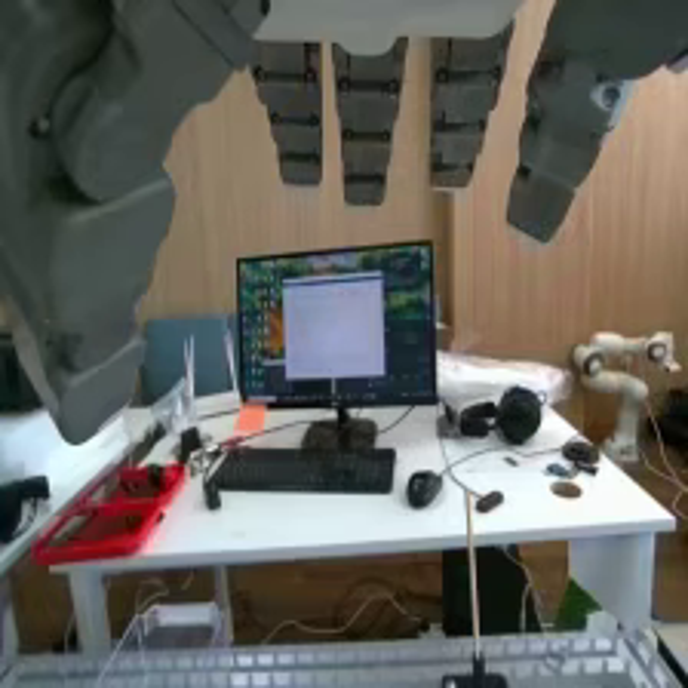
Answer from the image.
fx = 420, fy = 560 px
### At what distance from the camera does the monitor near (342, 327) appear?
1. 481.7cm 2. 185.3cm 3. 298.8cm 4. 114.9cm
4. 114.9cm

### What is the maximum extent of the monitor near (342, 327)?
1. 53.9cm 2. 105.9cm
1. 53.9cm

